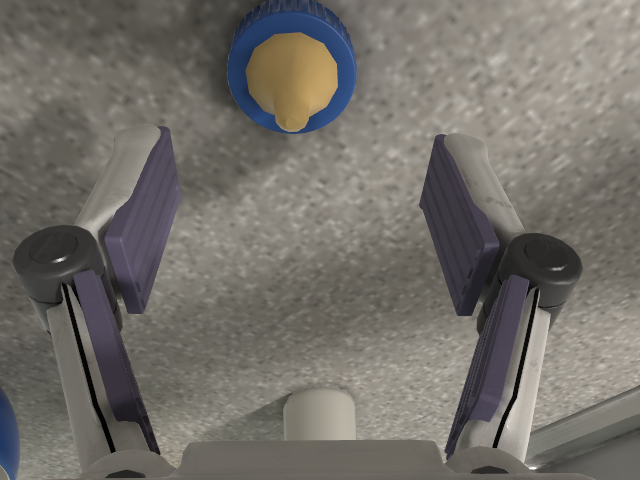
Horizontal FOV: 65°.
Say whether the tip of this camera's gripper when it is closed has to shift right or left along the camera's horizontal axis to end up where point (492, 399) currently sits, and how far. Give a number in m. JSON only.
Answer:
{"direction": "right", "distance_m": 0.031}

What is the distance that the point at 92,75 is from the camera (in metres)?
0.197

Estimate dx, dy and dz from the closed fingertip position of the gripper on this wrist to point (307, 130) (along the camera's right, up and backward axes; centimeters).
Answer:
(0.0, 2.9, -6.3)

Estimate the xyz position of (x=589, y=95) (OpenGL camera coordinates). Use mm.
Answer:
(112, 60, -211)

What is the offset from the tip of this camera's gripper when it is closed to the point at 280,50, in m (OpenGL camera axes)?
(-0.009, 0.050, -0.036)

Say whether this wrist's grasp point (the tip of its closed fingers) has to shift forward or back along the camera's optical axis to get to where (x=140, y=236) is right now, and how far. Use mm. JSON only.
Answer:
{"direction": "back", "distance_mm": 24}

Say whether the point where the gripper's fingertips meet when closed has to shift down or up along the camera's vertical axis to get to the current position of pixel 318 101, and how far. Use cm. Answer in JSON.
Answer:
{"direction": "up", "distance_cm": 3.5}

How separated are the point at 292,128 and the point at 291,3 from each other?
0.158 ft

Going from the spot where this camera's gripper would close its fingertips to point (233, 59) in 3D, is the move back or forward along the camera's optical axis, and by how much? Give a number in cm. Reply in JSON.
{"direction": "forward", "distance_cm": 4.3}

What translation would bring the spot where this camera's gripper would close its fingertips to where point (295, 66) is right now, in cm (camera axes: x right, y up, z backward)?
(-0.4, 4.4, -3.5)

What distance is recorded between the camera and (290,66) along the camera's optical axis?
17.0cm

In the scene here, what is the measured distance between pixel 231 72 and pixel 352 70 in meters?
0.044

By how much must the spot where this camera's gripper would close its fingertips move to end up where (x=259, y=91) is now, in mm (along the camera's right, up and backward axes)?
(-17, 39, -44)

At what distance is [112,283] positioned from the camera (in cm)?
11.4

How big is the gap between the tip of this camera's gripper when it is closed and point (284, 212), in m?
0.113

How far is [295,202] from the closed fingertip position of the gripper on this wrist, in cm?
10.9

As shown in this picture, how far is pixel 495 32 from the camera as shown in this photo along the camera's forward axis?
191 mm

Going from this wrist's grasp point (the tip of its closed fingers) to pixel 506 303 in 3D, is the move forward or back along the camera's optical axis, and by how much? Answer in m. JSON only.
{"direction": "back", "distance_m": 0.043}

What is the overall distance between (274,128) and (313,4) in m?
0.047

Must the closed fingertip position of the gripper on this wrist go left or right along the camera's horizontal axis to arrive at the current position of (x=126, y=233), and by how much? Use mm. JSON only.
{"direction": "left", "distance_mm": 35}
